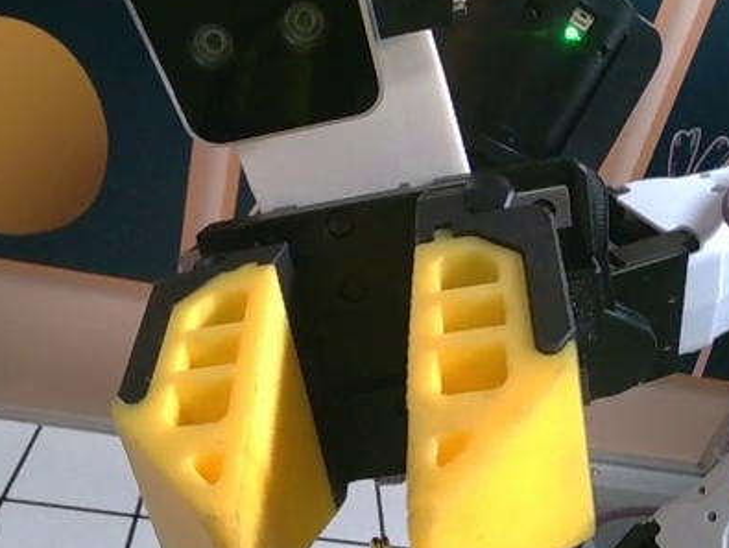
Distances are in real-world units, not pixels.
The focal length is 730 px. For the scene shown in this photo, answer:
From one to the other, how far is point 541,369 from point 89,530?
516 mm

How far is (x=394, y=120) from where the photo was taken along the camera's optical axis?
15.9 cm

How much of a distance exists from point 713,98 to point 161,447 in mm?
650

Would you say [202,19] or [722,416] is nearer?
[202,19]

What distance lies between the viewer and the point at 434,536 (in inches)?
3.62

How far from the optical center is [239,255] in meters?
0.16

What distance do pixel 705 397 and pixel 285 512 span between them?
2.497 feet

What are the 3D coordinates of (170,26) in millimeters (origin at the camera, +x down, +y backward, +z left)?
(-47, -143, 37)

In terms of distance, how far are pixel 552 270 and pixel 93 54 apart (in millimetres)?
552

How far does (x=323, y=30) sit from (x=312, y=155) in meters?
0.03

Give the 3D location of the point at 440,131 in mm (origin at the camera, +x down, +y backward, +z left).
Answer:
(-30, -161, -16)

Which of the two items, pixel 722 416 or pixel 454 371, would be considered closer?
pixel 454 371

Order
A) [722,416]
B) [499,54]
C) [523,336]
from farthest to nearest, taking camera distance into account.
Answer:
[722,416], [499,54], [523,336]

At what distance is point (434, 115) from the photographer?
0.521 ft

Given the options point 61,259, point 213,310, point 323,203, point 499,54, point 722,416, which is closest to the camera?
point 213,310

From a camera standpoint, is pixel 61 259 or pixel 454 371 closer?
pixel 454 371

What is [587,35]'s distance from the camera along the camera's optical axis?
213mm

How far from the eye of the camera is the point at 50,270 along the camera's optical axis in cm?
65.6

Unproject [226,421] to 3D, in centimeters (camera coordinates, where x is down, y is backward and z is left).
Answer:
(2.3, -11.2, 2.1)

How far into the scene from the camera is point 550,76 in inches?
8.51

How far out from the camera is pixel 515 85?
0.710 ft

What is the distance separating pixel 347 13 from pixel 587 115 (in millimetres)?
114

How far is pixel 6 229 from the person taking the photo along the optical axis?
64.1cm
